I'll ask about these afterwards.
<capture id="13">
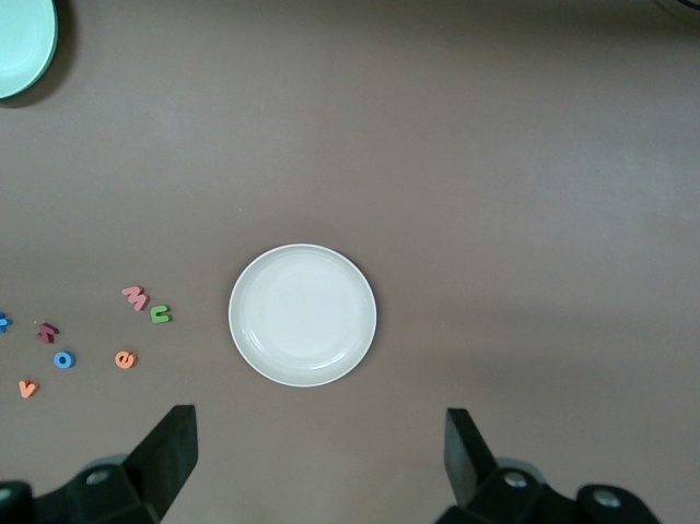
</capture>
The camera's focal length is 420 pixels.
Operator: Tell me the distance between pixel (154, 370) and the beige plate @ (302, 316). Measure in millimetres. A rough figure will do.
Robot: 234 millimetres
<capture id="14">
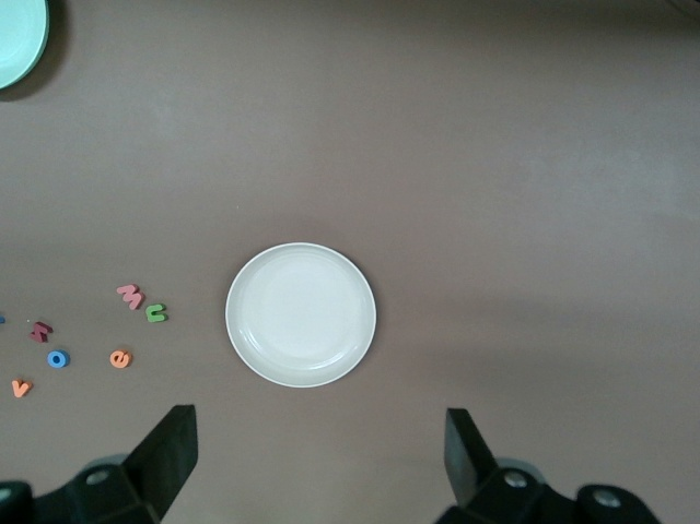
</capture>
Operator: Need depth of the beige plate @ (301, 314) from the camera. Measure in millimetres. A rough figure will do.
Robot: 579 millimetres
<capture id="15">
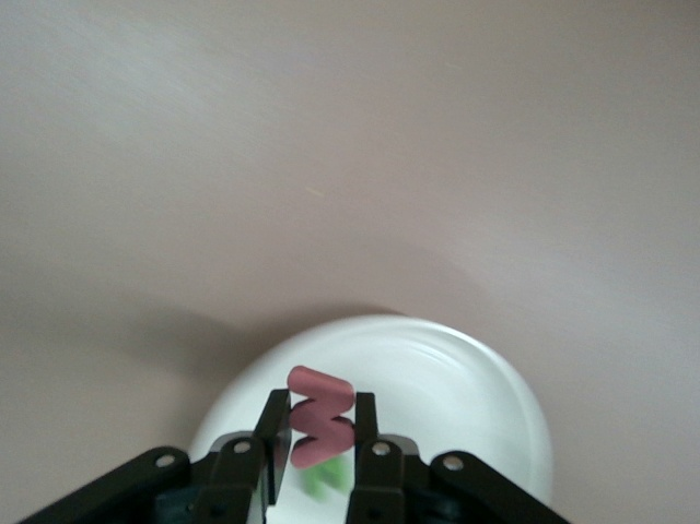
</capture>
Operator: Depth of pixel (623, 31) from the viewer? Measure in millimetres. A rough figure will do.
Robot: 260 millimetres
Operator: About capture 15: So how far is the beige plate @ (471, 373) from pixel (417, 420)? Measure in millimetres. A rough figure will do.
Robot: 42 millimetres
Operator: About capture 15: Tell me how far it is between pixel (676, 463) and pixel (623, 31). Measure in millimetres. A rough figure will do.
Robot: 296 millimetres
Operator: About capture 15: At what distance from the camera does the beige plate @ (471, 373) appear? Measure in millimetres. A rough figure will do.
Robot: 244 millimetres
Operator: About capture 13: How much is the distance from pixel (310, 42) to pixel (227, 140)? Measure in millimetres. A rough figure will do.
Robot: 167 millimetres
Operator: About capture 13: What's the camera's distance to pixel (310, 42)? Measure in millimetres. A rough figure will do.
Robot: 543 millimetres
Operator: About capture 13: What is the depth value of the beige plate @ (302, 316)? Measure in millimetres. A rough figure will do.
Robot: 589 millimetres
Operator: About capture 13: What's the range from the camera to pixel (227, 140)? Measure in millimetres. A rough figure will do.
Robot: 563 millimetres
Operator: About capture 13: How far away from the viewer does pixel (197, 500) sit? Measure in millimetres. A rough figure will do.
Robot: 641 millimetres
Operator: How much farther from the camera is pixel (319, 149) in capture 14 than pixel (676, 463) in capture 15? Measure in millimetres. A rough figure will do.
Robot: 252 millimetres
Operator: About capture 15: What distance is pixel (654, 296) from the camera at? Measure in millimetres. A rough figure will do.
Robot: 283 millimetres
